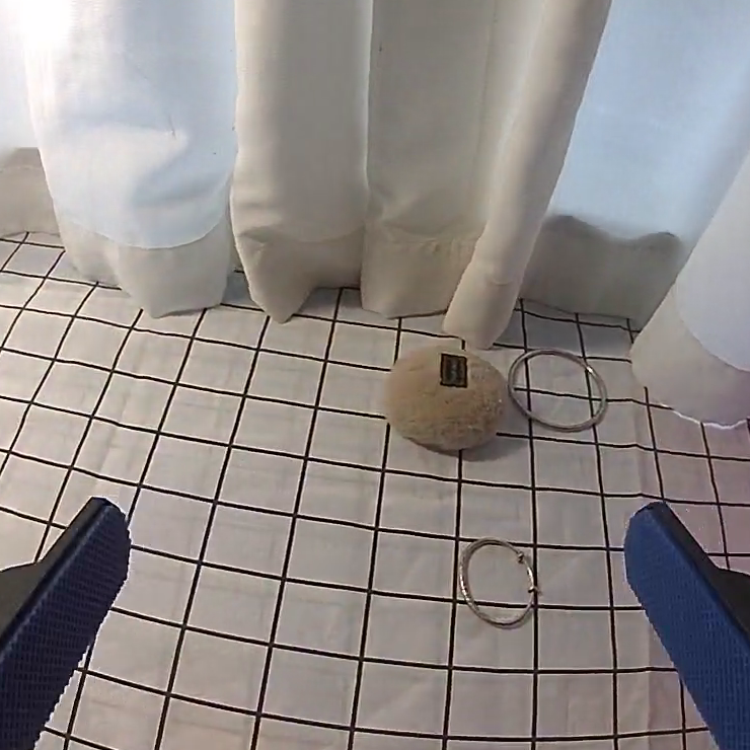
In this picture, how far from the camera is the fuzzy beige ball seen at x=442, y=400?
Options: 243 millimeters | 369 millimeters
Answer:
369 millimeters
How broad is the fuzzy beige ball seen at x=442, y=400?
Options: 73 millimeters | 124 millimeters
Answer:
73 millimeters
